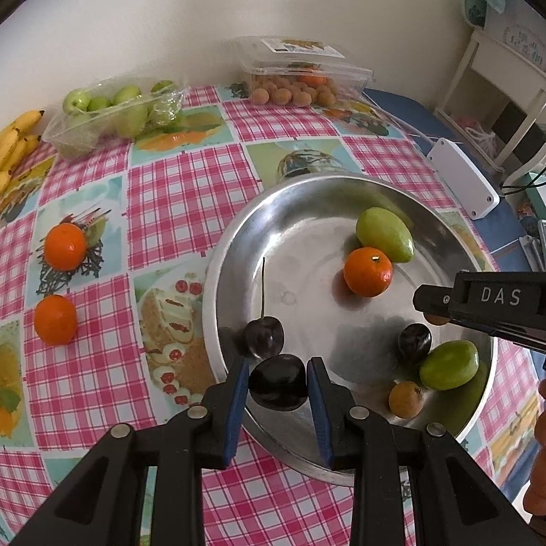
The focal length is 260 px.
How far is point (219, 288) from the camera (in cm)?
14.8
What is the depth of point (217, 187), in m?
0.213
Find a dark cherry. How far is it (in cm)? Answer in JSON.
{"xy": [278, 384], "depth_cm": 11.0}
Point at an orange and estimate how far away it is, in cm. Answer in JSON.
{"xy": [369, 270], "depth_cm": 16.5}
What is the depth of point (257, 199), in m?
0.171
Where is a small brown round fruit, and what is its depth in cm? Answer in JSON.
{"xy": [406, 397], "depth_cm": 14.4}
